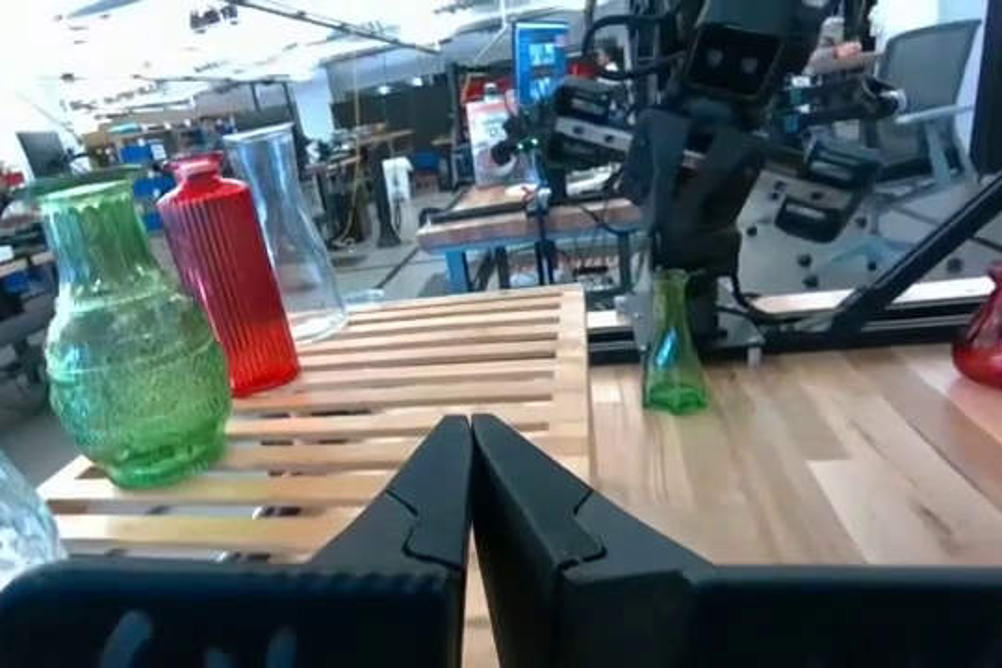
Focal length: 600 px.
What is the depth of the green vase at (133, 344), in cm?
25.2
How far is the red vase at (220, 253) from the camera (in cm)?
32.9
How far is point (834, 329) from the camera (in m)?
0.619
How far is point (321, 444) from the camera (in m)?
0.286
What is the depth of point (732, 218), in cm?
35.8
